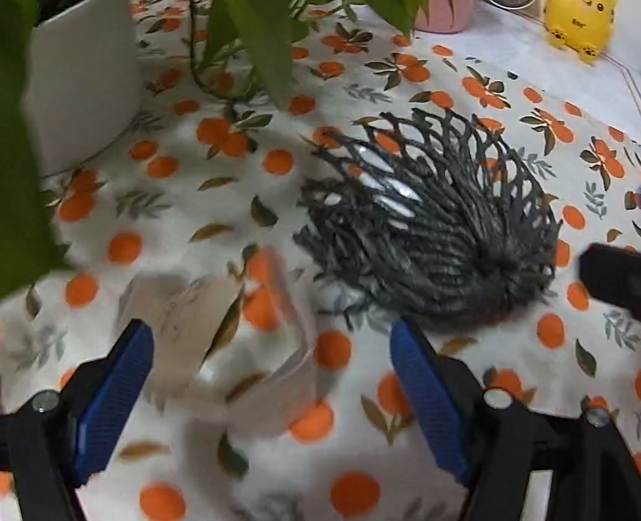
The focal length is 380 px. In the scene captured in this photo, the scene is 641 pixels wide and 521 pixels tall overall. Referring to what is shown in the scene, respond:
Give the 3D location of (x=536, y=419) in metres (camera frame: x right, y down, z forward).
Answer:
(0.052, 0.038, 0.074)

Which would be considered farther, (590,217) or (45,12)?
(590,217)

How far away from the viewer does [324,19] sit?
1.091 ft

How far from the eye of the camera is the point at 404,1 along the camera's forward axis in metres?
0.198

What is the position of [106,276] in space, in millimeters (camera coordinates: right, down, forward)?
(-112, 10, 179)

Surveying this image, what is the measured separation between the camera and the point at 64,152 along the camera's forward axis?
20.1cm

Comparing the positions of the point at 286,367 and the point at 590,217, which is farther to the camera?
the point at 590,217

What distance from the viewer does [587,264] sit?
20.3 cm

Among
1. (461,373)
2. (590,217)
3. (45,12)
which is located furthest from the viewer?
(590,217)

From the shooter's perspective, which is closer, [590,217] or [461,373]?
[461,373]

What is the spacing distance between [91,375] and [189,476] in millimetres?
86

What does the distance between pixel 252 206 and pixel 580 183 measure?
245 millimetres

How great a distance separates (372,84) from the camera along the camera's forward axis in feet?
0.906

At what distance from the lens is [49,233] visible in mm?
65

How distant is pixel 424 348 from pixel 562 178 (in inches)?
8.83

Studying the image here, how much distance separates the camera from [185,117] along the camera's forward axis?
24.4 centimetres

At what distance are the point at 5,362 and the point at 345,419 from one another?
177 mm

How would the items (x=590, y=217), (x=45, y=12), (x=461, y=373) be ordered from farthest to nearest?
(x=590, y=217), (x=45, y=12), (x=461, y=373)

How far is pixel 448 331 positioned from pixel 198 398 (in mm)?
121

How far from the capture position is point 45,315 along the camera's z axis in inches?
6.44

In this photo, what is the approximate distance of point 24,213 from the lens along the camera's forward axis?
5.4 centimetres

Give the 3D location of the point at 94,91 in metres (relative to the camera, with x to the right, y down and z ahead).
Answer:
(-0.137, -0.103, 0.187)

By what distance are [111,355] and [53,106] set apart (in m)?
0.171
